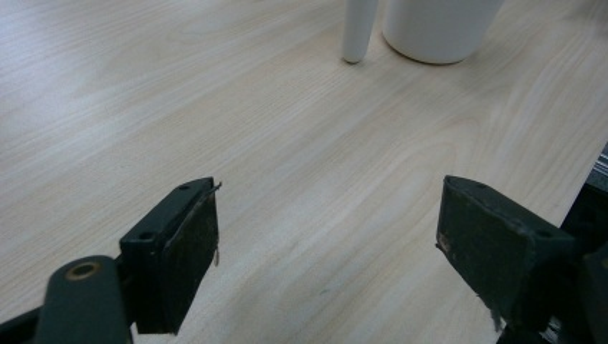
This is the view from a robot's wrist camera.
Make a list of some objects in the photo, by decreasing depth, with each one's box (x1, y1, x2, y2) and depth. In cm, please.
- white cup: [343, 0, 503, 64]; 19.8 cm
- white cylindrical stick: [343, 0, 377, 63]; 19.4 cm

